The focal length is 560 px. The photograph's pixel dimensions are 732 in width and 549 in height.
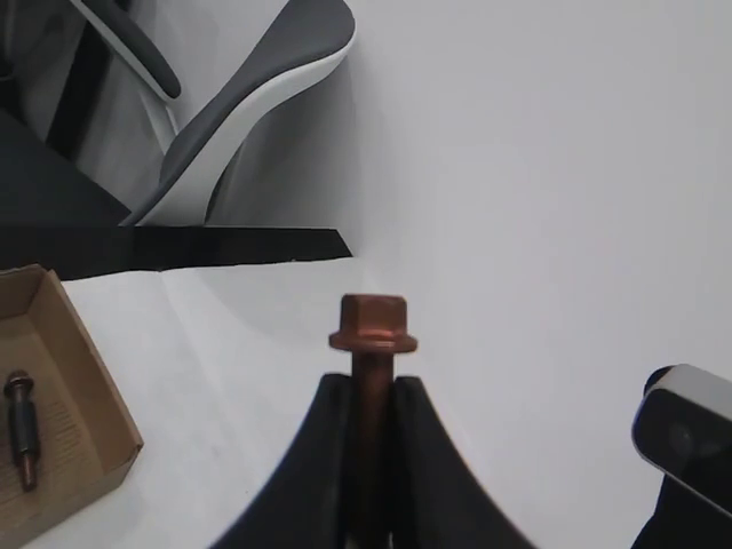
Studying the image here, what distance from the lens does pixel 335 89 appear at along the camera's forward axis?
673mm

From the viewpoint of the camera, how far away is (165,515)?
0.364 m

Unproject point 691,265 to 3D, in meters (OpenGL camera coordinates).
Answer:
(0.253, -0.012, -0.444)

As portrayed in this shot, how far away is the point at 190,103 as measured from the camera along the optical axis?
87.2cm

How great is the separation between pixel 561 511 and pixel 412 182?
346mm

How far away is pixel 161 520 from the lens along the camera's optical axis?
1.181 ft

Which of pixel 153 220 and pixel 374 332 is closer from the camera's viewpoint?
pixel 374 332

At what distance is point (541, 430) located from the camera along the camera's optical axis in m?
0.527

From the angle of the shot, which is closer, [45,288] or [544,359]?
[45,288]

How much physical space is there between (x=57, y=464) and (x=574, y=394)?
40.4cm

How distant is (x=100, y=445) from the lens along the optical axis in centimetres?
34.8

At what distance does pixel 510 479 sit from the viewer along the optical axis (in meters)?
0.542

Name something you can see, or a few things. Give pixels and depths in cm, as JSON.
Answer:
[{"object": "box", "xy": [52, 379], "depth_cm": 37.0}, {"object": "copper bolt", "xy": [372, 332], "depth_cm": 10.7}, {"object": "office chair", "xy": [246, 93], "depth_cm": 47.3}]

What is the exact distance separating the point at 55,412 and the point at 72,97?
0.785 meters

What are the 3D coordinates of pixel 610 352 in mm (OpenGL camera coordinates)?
(207, -88, -485)

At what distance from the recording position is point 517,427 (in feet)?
1.770

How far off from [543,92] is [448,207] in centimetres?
14.1

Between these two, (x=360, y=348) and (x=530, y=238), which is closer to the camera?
(x=360, y=348)
